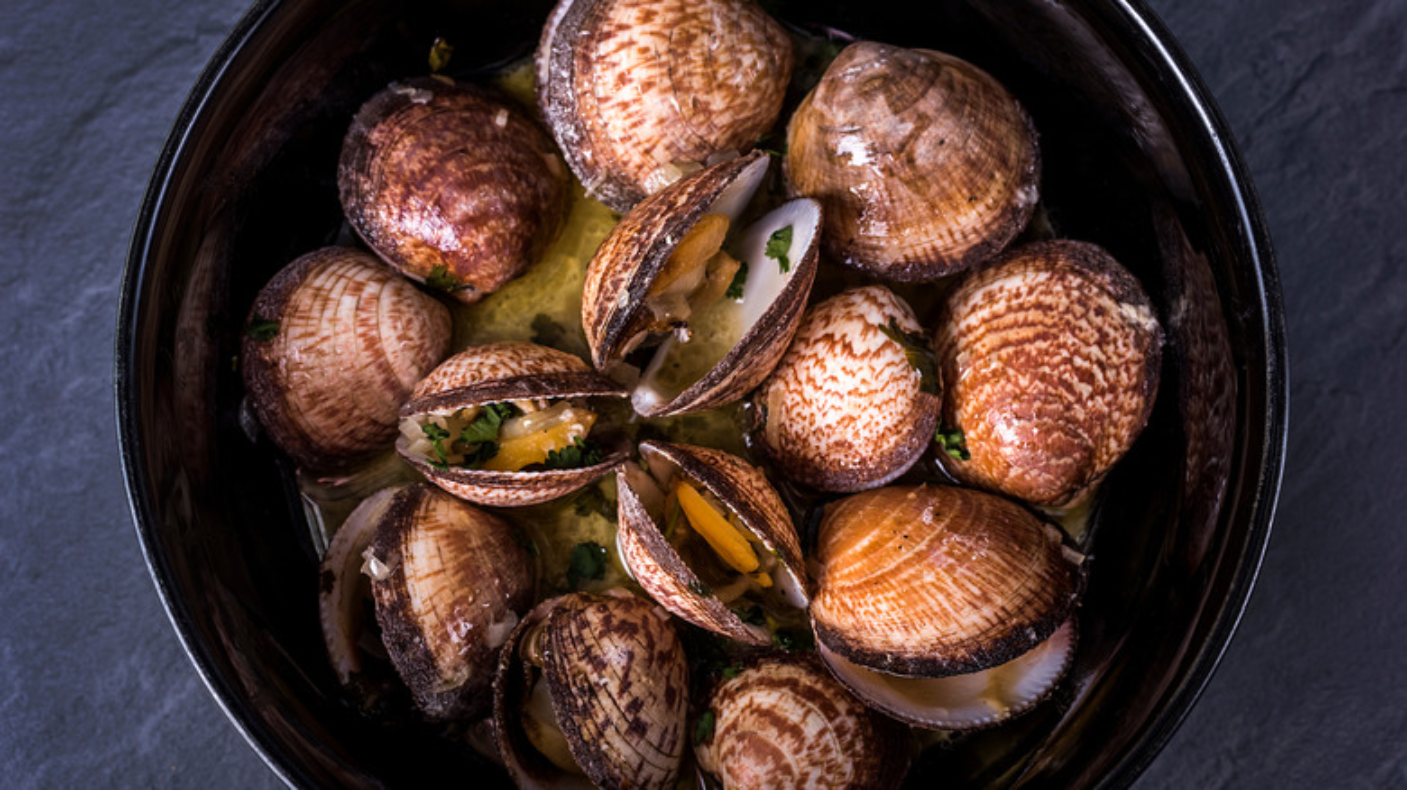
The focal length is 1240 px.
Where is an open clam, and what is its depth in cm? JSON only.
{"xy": [700, 289], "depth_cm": 21.4}
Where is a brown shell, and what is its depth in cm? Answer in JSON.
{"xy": [937, 579], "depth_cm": 19.6}
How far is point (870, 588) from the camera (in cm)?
19.6
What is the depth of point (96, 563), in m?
0.23
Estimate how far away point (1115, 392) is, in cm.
20.0
